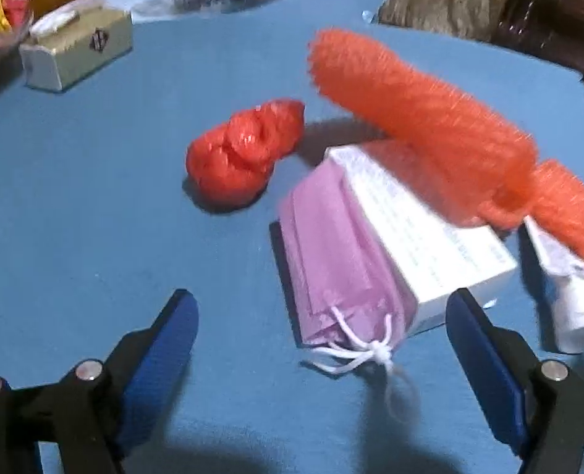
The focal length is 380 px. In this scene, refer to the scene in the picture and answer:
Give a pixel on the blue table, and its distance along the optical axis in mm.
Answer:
[12, 226], 208 mm

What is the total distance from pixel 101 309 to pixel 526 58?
0.51 m

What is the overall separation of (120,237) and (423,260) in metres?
0.16

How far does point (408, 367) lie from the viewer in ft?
0.51

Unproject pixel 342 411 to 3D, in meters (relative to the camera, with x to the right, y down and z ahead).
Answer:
(0.019, 0.072, 0.143)

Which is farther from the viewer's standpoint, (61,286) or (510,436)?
(61,286)

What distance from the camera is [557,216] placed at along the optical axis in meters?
0.19

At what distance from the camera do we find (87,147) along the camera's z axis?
0.864 feet

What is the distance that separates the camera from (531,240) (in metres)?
0.20

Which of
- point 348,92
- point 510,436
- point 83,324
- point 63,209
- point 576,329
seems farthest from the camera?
point 63,209

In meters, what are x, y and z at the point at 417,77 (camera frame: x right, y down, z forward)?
(0.061, -0.078, 0.169)

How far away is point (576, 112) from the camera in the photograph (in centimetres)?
31.6

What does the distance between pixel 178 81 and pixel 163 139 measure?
10.1cm

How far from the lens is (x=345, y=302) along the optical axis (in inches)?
5.75

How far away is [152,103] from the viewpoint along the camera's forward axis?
30.5 cm

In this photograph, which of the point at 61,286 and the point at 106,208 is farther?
the point at 106,208

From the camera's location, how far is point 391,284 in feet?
0.48

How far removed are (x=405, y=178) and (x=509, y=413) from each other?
13.9 cm
